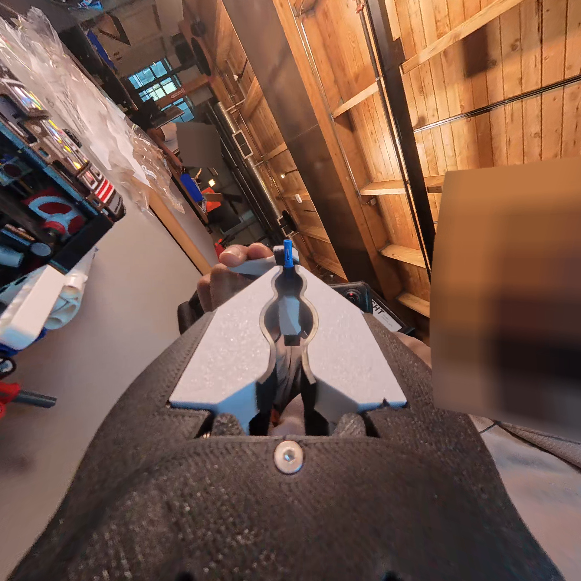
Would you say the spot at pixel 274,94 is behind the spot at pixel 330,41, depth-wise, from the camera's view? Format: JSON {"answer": true}
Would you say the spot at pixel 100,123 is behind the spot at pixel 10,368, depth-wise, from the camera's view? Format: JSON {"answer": true}
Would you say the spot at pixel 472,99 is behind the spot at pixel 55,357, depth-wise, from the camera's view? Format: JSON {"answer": true}
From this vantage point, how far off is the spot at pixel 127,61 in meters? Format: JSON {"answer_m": 4.69}
